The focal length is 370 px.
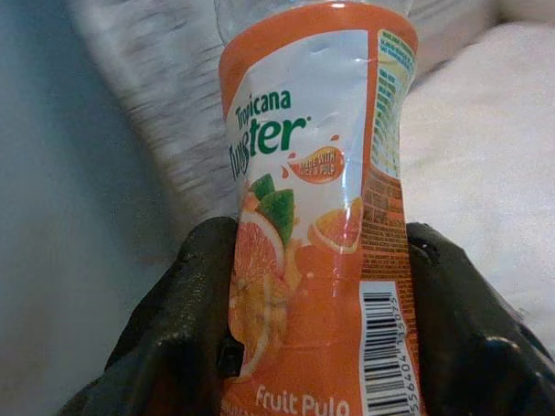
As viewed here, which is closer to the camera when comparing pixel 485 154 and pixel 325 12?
pixel 325 12

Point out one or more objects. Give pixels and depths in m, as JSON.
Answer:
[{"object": "bottle", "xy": [321, 209], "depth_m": 0.071}]

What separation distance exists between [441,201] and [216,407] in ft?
1.498

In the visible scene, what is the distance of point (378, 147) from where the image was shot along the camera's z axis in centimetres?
7.6

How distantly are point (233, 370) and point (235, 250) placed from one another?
0.081 ft

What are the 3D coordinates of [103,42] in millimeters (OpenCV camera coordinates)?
(-183, -174, 396)

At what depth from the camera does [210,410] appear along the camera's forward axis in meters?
0.069

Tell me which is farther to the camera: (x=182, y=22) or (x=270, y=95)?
(x=182, y=22)

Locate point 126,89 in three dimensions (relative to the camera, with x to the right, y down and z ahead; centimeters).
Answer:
(-16.4, -12.9, 41.0)

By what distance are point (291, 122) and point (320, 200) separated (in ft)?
0.058

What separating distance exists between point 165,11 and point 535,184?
502mm

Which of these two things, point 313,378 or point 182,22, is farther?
point 182,22

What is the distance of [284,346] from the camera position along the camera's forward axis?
66mm

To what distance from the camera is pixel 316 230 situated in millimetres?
70

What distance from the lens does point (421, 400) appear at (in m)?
0.068

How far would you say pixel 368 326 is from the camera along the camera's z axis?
0.219 ft

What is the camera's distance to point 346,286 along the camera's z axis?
67mm

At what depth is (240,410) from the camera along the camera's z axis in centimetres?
6.9
